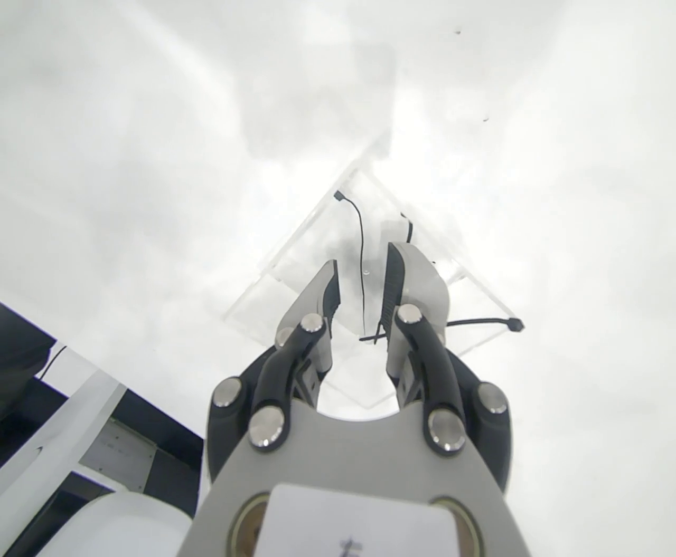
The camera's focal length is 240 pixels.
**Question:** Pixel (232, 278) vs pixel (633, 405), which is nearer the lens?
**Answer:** pixel (232, 278)

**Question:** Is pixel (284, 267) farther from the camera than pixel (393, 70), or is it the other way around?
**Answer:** pixel (284, 267)

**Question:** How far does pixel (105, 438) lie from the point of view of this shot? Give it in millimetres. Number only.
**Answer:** 453

